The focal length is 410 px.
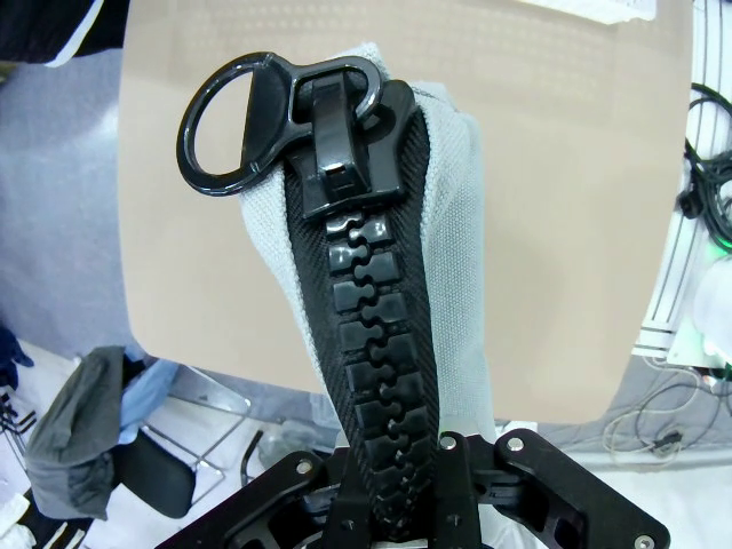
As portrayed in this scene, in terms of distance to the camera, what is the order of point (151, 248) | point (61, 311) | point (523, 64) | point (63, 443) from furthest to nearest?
point (61, 311)
point (63, 443)
point (151, 248)
point (523, 64)

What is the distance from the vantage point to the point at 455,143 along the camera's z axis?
98 millimetres

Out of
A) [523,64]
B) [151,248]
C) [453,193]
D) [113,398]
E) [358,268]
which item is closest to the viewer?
[358,268]

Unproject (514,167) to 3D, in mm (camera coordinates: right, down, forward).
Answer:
(132, -102, 349)

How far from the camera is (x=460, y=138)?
0.327ft

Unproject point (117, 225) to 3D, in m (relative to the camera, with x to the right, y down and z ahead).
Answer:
(-1.019, -0.226, 1.473)

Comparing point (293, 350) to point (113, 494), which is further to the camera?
point (113, 494)

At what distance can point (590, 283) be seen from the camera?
374 mm

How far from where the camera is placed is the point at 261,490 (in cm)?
9.0

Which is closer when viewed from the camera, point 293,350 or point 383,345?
point 383,345

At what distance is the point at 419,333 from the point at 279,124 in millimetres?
56

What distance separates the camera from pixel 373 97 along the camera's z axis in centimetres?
8.6

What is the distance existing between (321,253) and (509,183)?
31.4cm

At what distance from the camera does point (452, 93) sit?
33.5cm

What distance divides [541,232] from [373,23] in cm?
24.7

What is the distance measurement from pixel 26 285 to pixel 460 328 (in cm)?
245.5

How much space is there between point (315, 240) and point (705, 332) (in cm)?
64.4

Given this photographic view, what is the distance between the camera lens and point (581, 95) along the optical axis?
12.42 inches

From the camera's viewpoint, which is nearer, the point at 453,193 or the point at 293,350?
the point at 453,193

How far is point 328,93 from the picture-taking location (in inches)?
3.36

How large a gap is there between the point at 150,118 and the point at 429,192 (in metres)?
0.412

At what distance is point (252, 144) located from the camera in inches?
3.62

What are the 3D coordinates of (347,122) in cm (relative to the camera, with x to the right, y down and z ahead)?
(-0.4, -3.3, 8.1)
